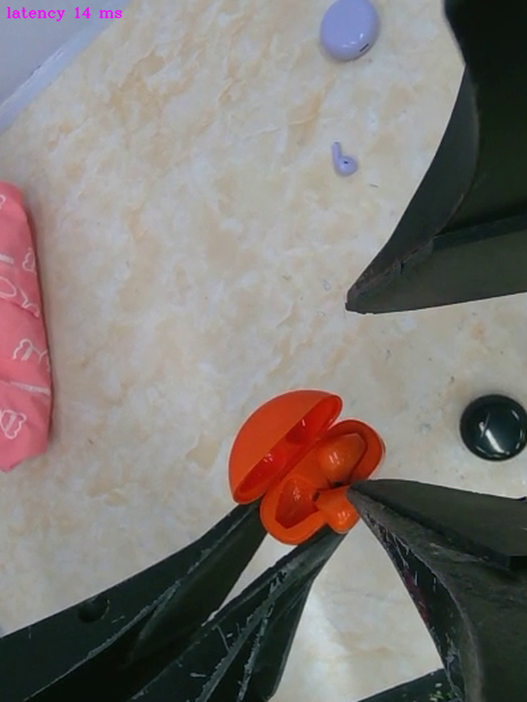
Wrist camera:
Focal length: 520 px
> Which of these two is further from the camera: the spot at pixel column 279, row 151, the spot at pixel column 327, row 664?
The spot at pixel column 279, row 151.
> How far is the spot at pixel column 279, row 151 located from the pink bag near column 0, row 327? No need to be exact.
About 321 millimetres.
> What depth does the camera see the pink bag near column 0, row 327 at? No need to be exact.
About 527 millimetres.
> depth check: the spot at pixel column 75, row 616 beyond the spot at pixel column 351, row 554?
No.
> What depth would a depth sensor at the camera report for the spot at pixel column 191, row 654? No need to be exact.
About 148 millimetres.
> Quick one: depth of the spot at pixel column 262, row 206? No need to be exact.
About 483 millimetres.
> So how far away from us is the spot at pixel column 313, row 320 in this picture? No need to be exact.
About 450 millimetres.
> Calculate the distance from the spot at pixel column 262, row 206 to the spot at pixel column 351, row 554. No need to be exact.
About 314 millimetres.
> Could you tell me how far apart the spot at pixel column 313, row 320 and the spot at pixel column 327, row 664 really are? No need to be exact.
About 288 millimetres.
